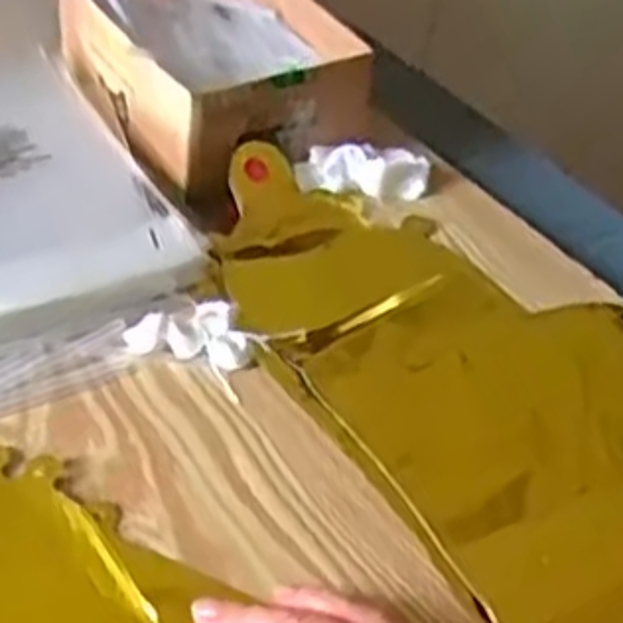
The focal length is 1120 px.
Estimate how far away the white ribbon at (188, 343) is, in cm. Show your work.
Endpoints: (144, 316), (252, 366)
Real size ≈ 5.8 cm
Apparent size = √((252 − 144)² + (366 − 316)²) = 119 px
Depth = focal length × real size / apparent size = 1120 × 5.8 / 119 = 54.6 cm
